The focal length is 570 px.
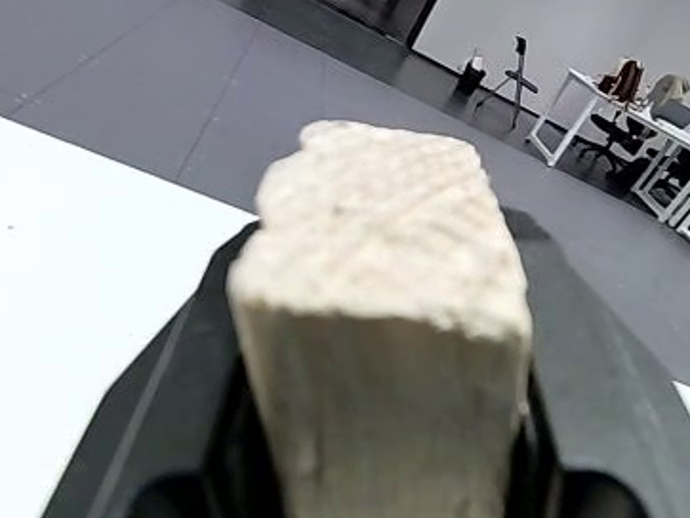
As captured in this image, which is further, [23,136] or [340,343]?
[23,136]

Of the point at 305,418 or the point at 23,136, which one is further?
the point at 23,136

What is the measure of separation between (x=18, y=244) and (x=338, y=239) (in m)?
0.35

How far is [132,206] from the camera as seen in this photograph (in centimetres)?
43.8

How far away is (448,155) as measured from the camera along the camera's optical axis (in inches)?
3.09

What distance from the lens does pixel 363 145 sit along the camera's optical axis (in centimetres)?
8.0

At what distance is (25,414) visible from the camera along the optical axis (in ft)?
0.93

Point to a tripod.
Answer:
(513,75)

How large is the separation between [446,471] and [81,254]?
1.174 feet

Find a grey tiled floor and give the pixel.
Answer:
(54, 10)

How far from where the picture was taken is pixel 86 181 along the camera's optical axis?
438 mm

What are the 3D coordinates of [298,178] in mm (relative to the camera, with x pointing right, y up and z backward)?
(-6, 10, -74)

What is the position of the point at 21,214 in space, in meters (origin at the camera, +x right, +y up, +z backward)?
(-0.193, 0.029, -0.382)

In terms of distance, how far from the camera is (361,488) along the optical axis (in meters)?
0.07

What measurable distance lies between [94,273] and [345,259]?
0.34 meters

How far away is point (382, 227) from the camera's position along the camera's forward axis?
0.07 meters

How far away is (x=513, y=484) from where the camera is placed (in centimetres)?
6.2

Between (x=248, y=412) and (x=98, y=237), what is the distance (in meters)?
0.36
